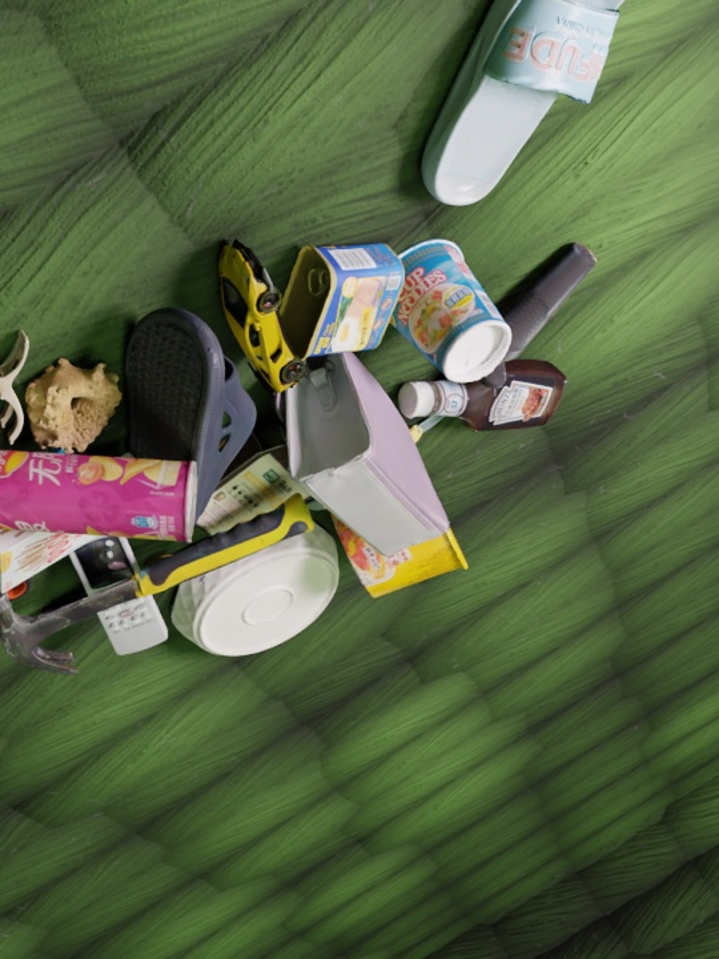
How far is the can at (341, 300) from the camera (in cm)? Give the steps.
Opposite edges: (281, 300), (398, 300)
True size across the line of sight ≈ 10.4 cm
Size in pixels = 398 − 281 = 117 px
Focal length ≈ 1220 px
Distance = focal length × true size / size in pixels = 1220 × 10.4 / 117 = 108.4 cm
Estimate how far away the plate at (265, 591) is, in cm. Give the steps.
Opposite edges: (176, 630), (340, 561)
True size across the line of sight ≈ 20.1 cm
Size in pixels = √((340 − 176)² + (630 − 561)²) = 178 px
Distance = focal length × true size / size in pixels = 1220 × 20.1 / 178 = 137.8 cm
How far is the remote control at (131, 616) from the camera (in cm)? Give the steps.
Opposite edges: (95, 538), (146, 650)
True size across the line of sight ≈ 12.4 cm
Size in pixels = √((146 − 95)² + (650 − 538)²) = 123 px
Distance = focal length × true size / size in pixels = 1220 × 12.4 / 123 = 123.0 cm
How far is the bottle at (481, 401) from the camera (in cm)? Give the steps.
Opposite edges: (396, 405), (565, 383)
True size across the line of sight ≈ 18.0 cm
Size in pixels = √((565 − 396)² + (405 − 383)²) = 170 px
Distance = focal length × true size / size in pixels = 1220 × 18.0 / 170 = 129.2 cm
